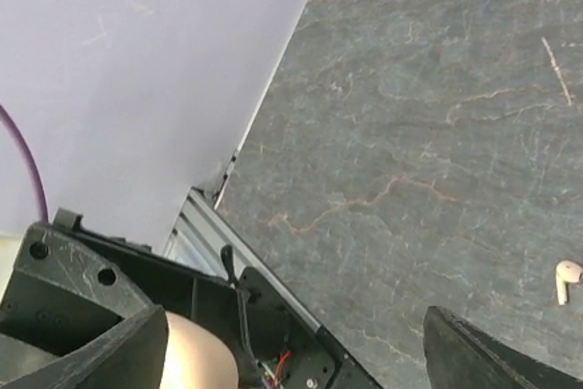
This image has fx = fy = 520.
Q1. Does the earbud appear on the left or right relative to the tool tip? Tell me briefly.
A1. From what I can see, right.

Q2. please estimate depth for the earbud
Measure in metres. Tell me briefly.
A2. Roughly 0.374 metres.

